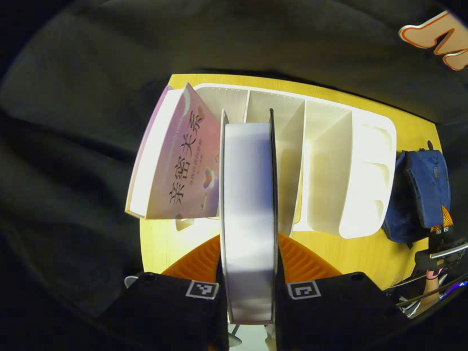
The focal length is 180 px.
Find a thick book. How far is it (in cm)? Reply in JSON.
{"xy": [248, 215], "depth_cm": 10.7}
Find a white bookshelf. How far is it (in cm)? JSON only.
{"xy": [337, 174], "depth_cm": 27.7}
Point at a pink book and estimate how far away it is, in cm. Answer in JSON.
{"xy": [181, 166], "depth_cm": 17.4}
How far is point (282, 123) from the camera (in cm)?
31.3
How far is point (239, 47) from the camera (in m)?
0.278
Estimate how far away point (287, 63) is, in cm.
32.6
